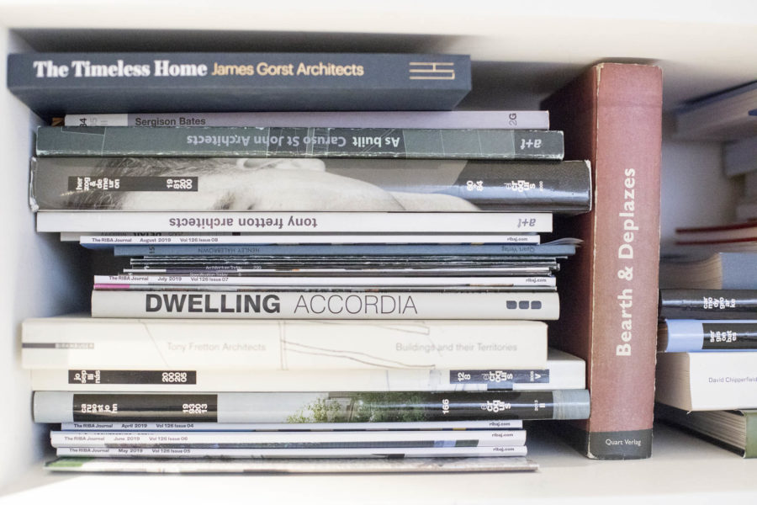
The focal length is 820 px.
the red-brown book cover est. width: 1.9 inches.
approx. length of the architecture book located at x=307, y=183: 13.4 inches.
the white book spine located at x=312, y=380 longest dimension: 13.1 inches.
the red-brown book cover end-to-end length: 9.7 inches.
